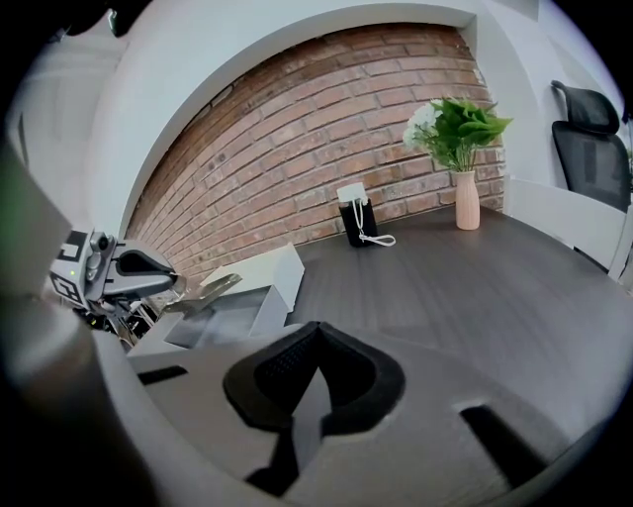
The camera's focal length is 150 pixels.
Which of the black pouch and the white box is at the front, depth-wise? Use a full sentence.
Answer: Between the white box and the black pouch, the nearer to the camera turns out to be the white box.
